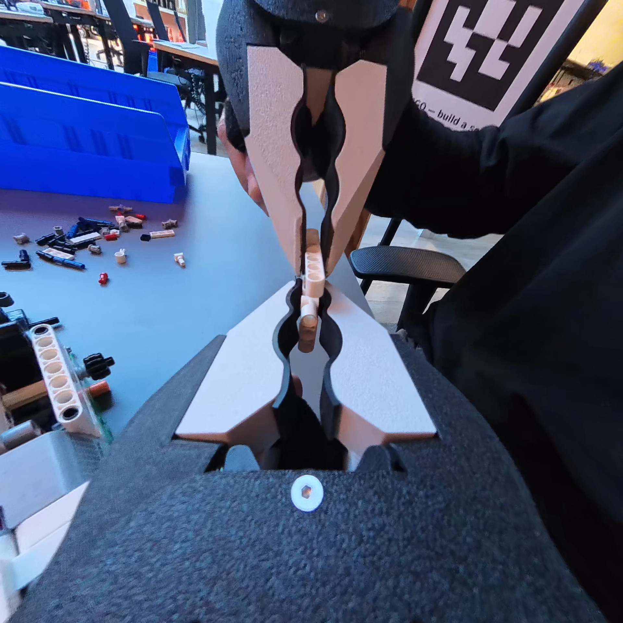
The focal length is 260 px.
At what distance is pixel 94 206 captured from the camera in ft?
1.010

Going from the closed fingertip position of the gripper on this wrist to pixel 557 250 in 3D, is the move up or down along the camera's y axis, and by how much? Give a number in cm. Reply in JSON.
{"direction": "up", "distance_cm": 4.5}

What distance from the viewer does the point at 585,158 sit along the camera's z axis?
0.253 meters

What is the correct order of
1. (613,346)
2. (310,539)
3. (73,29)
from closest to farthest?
(310,539), (613,346), (73,29)

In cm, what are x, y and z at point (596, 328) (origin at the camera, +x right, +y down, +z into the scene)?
(22.0, 1.3, 20.1)

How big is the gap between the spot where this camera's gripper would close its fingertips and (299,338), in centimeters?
4.5

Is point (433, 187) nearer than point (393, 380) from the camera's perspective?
No

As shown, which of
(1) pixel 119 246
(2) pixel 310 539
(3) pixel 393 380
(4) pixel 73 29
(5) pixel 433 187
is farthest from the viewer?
(4) pixel 73 29

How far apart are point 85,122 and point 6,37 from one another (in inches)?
158.92

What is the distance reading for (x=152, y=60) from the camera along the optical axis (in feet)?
8.501

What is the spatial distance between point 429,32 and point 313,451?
650 mm

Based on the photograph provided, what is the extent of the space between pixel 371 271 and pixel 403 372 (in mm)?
369

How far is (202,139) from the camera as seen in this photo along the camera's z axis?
2912 mm

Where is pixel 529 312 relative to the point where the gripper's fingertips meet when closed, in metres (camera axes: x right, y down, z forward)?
(0.209, 0.016, 0.098)

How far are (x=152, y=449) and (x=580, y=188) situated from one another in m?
0.372

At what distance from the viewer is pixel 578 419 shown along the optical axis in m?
0.198

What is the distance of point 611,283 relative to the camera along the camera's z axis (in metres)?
0.201

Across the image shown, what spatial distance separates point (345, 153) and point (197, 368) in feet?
0.356

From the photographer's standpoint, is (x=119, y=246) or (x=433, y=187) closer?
(x=119, y=246)

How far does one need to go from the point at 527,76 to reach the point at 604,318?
43.4 cm

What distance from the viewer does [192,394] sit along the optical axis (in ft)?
0.241

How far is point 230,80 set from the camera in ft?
0.373

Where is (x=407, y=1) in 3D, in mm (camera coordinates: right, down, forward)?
(188, -611, 514)

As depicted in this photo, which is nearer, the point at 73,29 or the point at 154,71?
the point at 154,71

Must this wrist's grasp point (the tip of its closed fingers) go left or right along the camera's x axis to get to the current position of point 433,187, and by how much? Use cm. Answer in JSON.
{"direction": "right", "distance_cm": 14.3}

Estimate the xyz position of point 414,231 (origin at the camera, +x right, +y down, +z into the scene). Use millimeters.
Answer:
(942, -736, 2397)

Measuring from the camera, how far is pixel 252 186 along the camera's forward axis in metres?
0.146
